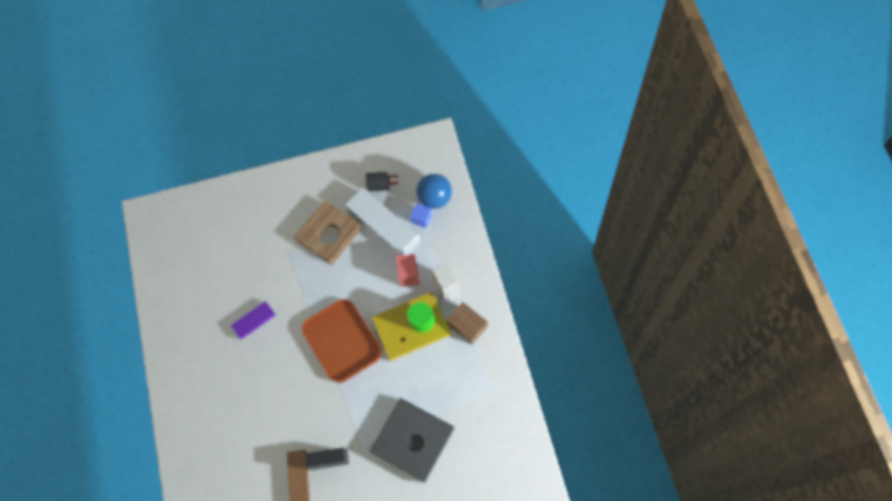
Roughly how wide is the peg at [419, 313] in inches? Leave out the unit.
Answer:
1.5
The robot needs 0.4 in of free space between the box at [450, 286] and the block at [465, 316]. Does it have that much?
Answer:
yes
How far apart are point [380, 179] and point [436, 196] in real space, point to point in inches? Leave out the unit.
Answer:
4.0
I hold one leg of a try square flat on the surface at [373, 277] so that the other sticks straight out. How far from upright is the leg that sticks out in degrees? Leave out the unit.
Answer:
0
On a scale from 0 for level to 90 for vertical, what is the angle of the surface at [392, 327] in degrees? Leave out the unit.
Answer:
0
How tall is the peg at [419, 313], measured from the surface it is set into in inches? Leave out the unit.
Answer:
1.4
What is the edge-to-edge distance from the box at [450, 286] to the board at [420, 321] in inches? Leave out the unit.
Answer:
0.4
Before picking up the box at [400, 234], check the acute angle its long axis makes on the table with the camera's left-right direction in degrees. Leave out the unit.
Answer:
44
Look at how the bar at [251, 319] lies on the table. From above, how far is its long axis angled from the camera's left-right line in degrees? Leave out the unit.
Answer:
37
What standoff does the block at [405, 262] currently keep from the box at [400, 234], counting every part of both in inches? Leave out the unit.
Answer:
0.4
